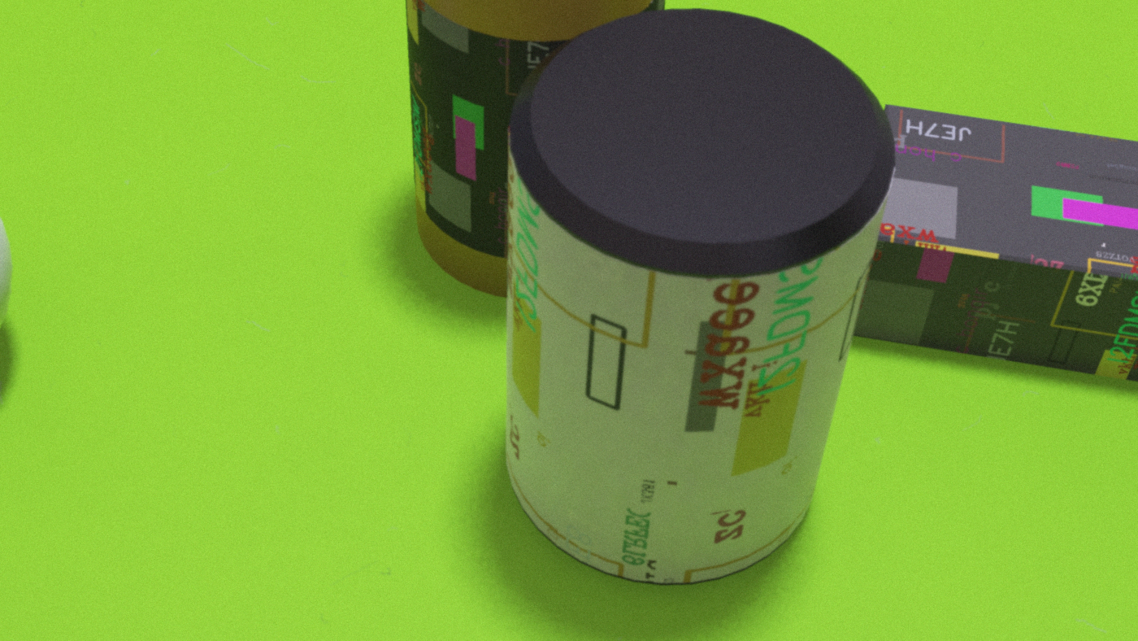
Can you tell me whether the surface at (973, 629) or the can at (684, 285) is closer to the camera?
The can at (684, 285)
Which is farther away in this picture, the surface at (460, 183) or the surface at (775, 445)?
The surface at (460, 183)
Estimate the distance from the camera to the surface at (731, 54).
About 32.8 cm
How far is the surface at (754, 211) from me, looking through this camera?
About 29.9 cm
